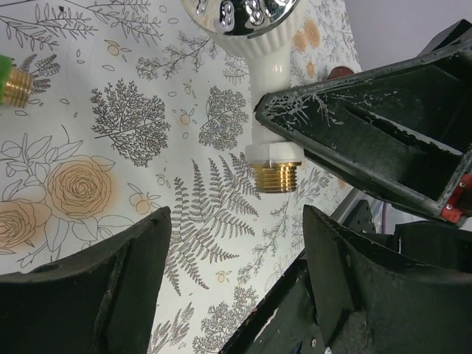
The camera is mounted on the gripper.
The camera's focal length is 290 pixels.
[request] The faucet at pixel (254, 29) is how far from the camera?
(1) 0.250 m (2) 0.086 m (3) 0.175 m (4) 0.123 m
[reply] (2)
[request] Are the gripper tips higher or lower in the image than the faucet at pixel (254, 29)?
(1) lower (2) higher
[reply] (1)
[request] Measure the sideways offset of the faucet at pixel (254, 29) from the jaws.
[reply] right: 0.006 m
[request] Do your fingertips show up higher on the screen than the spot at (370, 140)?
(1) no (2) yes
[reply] (1)
